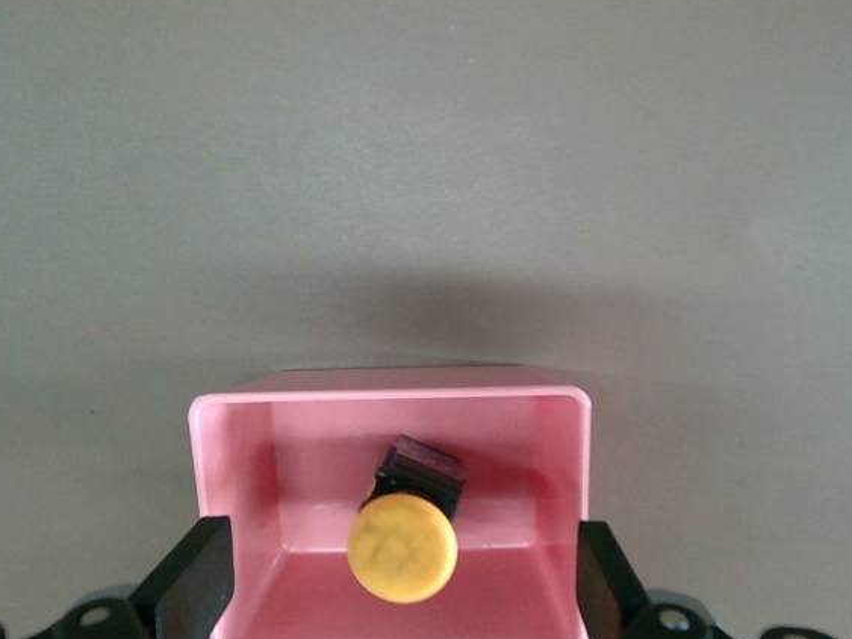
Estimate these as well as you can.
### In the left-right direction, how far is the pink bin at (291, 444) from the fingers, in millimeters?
left 64 mm

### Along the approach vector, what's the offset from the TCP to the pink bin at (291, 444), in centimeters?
11.9 cm

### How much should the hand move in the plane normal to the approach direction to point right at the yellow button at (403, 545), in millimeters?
left 5 mm, down 23 mm

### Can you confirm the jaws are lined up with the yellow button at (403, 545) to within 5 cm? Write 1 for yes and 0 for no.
1

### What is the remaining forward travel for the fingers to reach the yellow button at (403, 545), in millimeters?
38 mm

